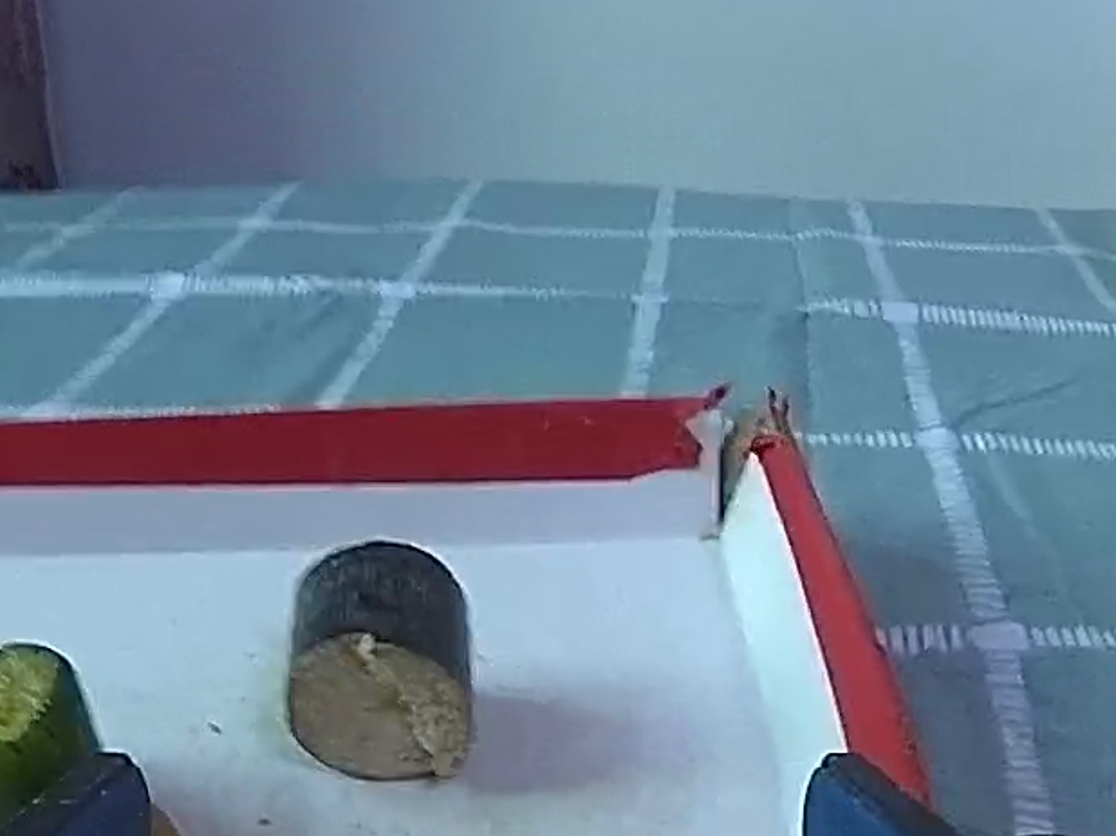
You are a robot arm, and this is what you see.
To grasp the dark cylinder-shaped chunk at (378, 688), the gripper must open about 0.03 metres.
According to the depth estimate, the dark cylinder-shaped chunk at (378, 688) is 0.24 metres from the camera.
